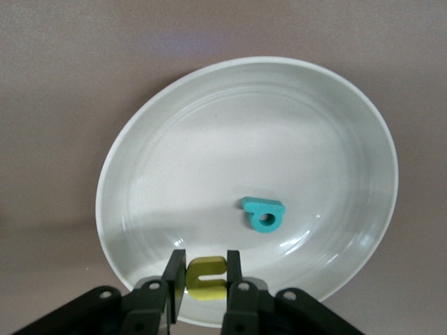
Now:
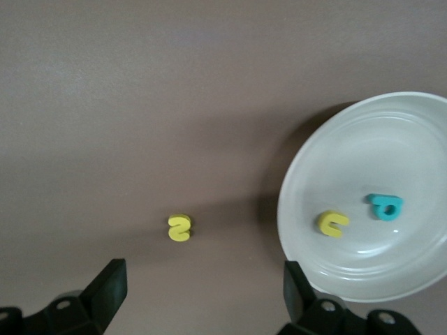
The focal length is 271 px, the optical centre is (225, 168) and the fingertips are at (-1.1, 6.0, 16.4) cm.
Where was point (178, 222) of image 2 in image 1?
out of view
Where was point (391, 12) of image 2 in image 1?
out of view
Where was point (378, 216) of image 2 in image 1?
[253, 227]
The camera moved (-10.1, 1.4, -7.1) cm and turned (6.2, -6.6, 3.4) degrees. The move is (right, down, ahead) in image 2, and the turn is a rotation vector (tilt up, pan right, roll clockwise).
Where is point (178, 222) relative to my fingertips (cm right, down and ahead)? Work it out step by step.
Same point in image 1: out of view, so can't triangulate
Depth ≈ 24.5 cm
Right of the camera = (x - centre x) · depth / focal length = (178 - 225) · 24.5 / 271 = -4.2 cm
Down from the camera = (y - centre y) · depth / focal length = (222 - 168) · 24.5 / 271 = 4.9 cm
Offset = (right, down, depth) - fingertips = (-4.2, 4.9, 24.5) - (-1.1, 6.0, 16.4) = (-3.1, -1.1, 8.1) cm
Is that point where the fingertips would close? no
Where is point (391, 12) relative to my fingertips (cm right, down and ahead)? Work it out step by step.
Same point in image 1: out of view, so can't triangulate
Depth ≈ 21.8 cm
Right of the camera ≈ 13.5 cm
Down from the camera ≈ -12.7 cm
Offset = (right, down, depth) - fingertips = (13.5, -12.7, 21.8) - (-1.1, 6.0, 16.4) = (14.6, -18.7, 5.4) cm
Is that point where the fingertips would close? no
